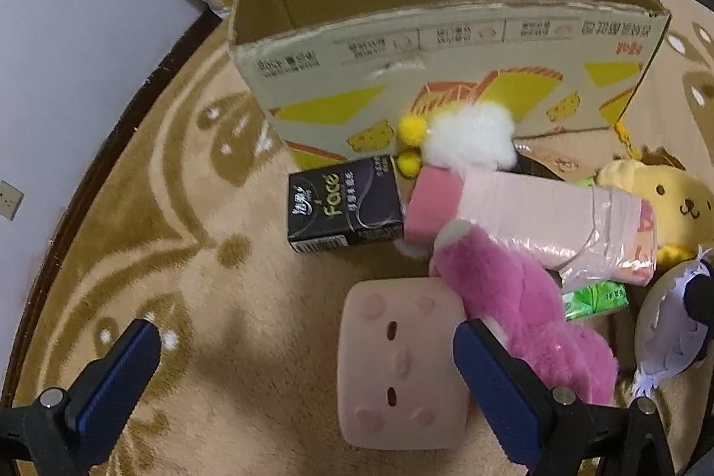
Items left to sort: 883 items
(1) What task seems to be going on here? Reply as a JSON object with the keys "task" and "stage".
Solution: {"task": "picking up or sorting small items near a box", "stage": "gripper open, nothing held between the fingers"}
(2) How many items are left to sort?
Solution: 883 items
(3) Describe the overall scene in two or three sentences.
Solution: A gripper with dark blue pads reaches over a tan and brown patterned rug. Soft toys, tissue packs and a pink pig-faced item are gathered in front of a printed cardboard box. A pale wall with an outlet is visible at the left.
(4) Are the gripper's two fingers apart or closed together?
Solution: Apart
(5) Would a ruler show the black tissue pack @ 345,205 as wider than 40 mm?
Solution: Yes.
